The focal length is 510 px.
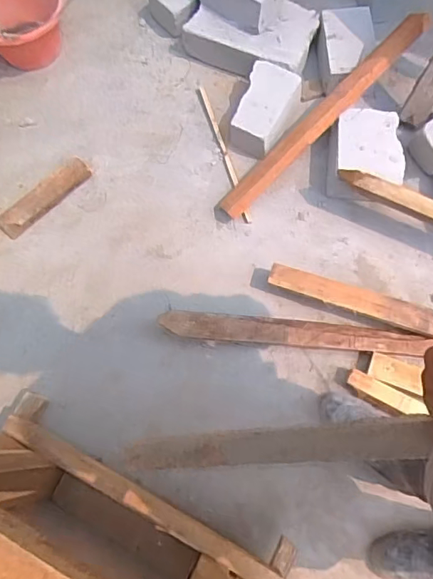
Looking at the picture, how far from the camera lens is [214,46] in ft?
4.312

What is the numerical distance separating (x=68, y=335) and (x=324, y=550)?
0.710 metres

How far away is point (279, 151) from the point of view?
119.2 centimetres

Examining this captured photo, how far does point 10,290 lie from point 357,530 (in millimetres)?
935

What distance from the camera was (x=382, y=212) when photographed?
1265mm

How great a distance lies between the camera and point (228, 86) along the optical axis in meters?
1.352

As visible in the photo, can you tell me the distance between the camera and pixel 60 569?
1.264 feet

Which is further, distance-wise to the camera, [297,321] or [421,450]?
[297,321]

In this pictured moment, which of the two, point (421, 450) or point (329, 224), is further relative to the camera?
point (329, 224)

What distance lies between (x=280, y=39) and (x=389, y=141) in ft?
1.289

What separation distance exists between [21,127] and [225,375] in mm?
850

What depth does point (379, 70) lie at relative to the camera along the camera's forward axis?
1210mm

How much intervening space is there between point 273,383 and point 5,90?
3.538 ft

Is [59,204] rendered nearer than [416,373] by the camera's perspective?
No

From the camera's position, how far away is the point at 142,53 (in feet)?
4.612

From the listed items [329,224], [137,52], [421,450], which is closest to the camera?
[421,450]

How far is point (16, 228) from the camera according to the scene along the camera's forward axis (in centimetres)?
125.2

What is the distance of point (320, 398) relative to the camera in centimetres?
113.8

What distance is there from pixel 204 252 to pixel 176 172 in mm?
228

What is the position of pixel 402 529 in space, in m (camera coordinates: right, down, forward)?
(0.376, 0.484, 1.075)

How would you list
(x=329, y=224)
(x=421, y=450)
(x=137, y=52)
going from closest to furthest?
(x=421, y=450)
(x=329, y=224)
(x=137, y=52)

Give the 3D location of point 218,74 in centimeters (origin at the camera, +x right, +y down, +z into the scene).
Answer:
(0.5, -59.4, 136.7)

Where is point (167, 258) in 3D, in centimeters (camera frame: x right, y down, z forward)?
(-12.0, -7.6, 122.8)
